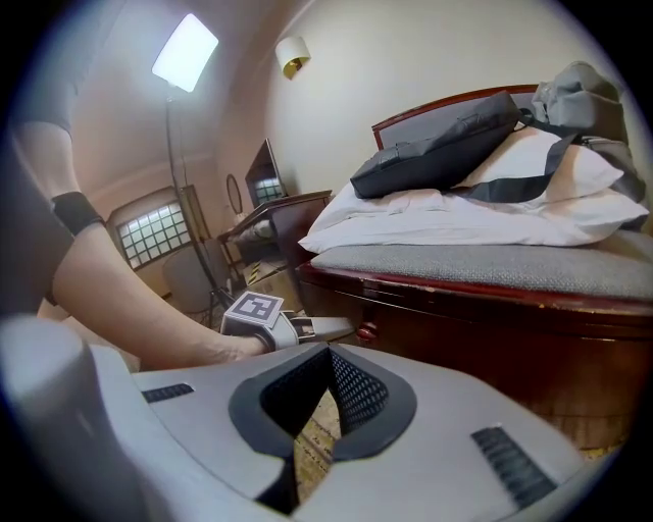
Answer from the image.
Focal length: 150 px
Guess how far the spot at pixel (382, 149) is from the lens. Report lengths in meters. 0.573 meters
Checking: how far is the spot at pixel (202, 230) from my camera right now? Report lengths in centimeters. 267.1 centimeters
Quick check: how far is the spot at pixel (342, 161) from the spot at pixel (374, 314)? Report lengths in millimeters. 858 millimeters
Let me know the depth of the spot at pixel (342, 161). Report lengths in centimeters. 77.2 centimeters
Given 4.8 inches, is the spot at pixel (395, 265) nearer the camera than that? no
